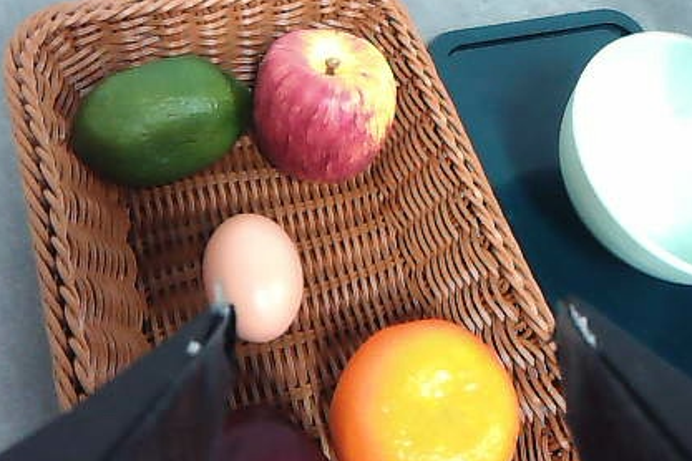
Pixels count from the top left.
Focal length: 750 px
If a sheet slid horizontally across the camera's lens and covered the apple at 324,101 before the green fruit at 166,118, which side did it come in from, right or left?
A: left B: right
B
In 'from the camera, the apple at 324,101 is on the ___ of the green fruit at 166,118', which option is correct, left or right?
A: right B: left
A
